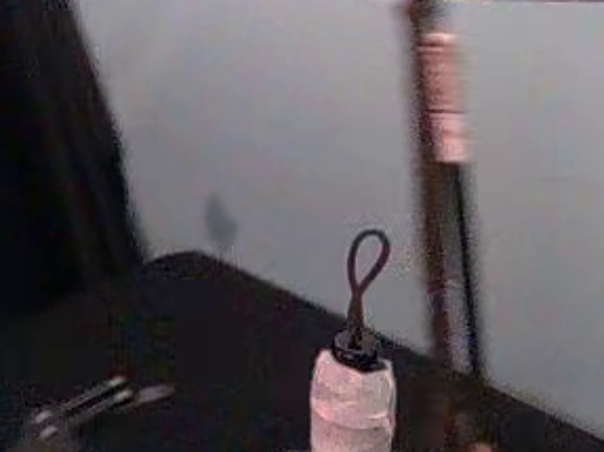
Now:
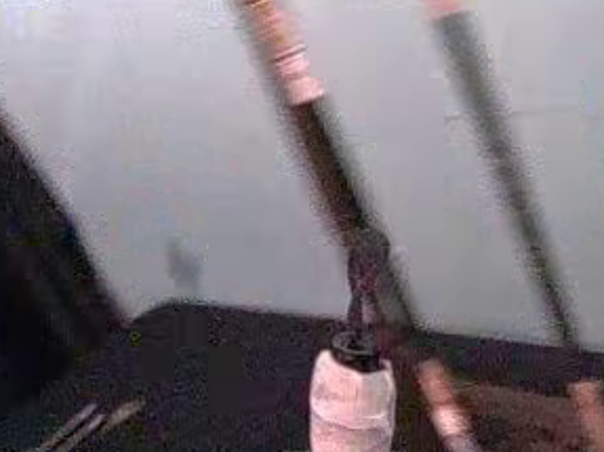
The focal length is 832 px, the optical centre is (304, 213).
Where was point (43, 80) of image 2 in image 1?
[132, 2]
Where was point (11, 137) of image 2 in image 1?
[82, 46]
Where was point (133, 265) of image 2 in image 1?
[167, 202]
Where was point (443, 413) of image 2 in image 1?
out of view
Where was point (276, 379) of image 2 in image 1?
[293, 373]
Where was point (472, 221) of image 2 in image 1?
[542, 284]
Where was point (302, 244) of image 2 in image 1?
hidden
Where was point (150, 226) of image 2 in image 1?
[200, 176]
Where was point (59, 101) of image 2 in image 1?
[143, 28]
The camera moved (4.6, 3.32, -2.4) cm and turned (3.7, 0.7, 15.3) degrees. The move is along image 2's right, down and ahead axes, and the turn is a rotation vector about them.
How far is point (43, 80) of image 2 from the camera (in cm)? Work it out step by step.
Match in image 1: (132, 2)
Lens distortion: small
With the camera's turn undone = (132, 2) rotated by (-3.7, -0.7, -15.3) degrees = (82, 111)
Shift in x = 82 - 43 = 39 px
Pixels from centre = 82 - 304 = -222 px
Depth = (focal length * move right - pixels from centre * move ahead) / shift = (832 * 4.6 - (-222) * (-2.4)) / 39 = (3827.2 - 532.8) / 39 = 3294.4 / 39 = 84.5 cm
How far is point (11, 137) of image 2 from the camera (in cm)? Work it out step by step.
Match in image 1: (82, 46)
Lens distortion: small
With the camera's turn undone = (82, 46) rotated by (-3.7, -0.7, -15.3) degrees = (44, 165)
Shift in x = 44 - 11 = 33 px
Pixels from centre = 44 - 304 = -260 px
Depth = (focal length * move right - pixels from centre * move ahead) / shift = (832 * 4.6 - (-260) * (-2.4)) / 33 = (3827.2 - 624) / 33 = 3203.2 / 33 = 97.1 cm
